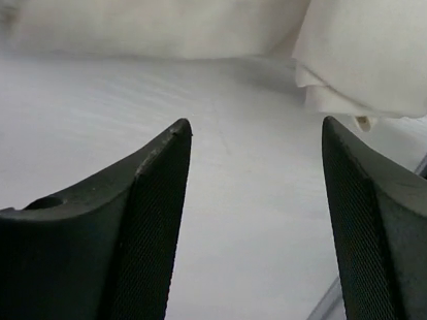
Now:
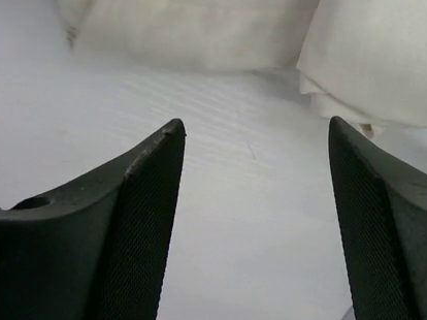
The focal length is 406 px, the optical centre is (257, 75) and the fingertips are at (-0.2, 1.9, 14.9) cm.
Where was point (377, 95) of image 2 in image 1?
[379, 86]
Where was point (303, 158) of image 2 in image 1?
[284, 152]
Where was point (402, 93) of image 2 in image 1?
[404, 83]
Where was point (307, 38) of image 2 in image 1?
[306, 23]
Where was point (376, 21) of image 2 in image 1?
[386, 2]
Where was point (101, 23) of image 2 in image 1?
[48, 1]
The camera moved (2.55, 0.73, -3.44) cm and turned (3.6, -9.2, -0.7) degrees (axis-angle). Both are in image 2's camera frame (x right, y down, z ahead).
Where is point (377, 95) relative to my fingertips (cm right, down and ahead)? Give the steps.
Same point in image 1: (379, 86)
Lens distortion: small
Corrected for the turn = (379, 86) rotated by (-3.6, 9.2, 0.7) degrees = (455, 115)
Disparity in x = 455 - 377 = 78 px
Pixels from centre = 455 - 257 = 198 px
Depth = (focal length × move right - pixels from centre × move ahead) / disparity = (406 × 2.55 - 198 × (-3.44)) / 78 = (1035.3 - (-681.12)) / 78 = 1716.42 / 78 = 22.0 cm
Right of the camera = (x - centre x) × depth / focal length = (377 - 257) × 22.0 / 406 = 6.5 cm
Down from the camera = (y - centre y) × depth / focal length = (95 - 75) × 22.0 / 406 = 1.1 cm
Offset = (right, down, depth) - fingertips = (6.5, 1.1, 22.0) - (-0.2, 1.9, 14.9) = (6.7, -0.8, 7.1) cm
Between the fingers? no
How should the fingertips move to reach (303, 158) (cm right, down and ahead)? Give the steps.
Same point in image 1: (284, 152)
Lens distortion: small
Corrected for the turn = (284, 152) rotated by (-3.6, 9.2, 0.7) degrees = (351, 182)
Disparity in x = 351 - 303 = 48 px
Pixels from centre = 351 - 257 = 94 px
Depth = (focal length × move right - pixels from centre × move ahead) / disparity = (406 × 2.55 - 94 × (-3.44)) / 48 = (1035.3 - (-323.36)) / 48 = 1358.66 / 48 = 28.3 cm
Right of the camera = (x - centre x) × depth / focal length = (303 - 257) × 28.3 / 406 = 3.2 cm
Down from the camera = (y - centre y) × depth / focal length = (158 - 75) × 28.3 / 406 = 5.8 cm
Offset = (right, down, depth) - fingertips = (3.2, 5.8, 28.3) - (-0.2, 1.9, 14.9) = (3.4, 3.9, 13.4) cm
Between the fingers? no
